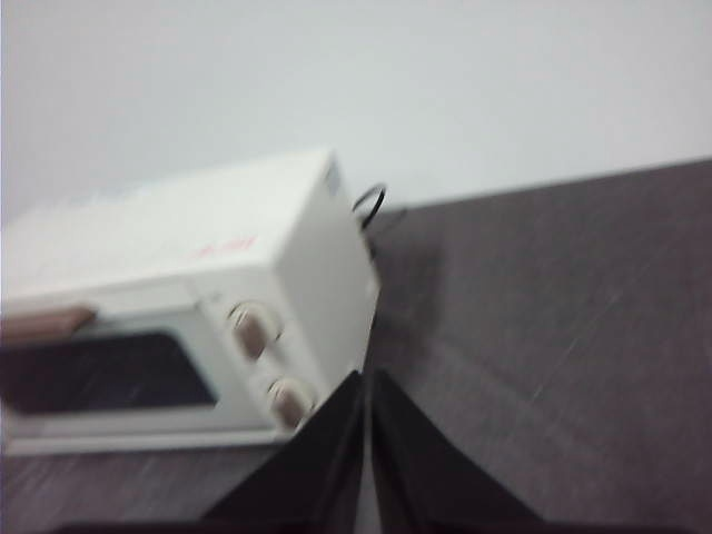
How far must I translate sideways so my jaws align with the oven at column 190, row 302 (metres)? Approximately 0.117 m to the left.
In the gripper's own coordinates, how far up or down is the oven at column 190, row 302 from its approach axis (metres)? Move the gripper 0.073 m down.
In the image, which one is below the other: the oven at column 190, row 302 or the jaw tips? In the image, the jaw tips are below the oven at column 190, row 302.
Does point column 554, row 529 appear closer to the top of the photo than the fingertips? No.
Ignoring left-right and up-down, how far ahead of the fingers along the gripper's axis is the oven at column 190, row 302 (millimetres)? The oven at column 190, row 302: 202 mm.
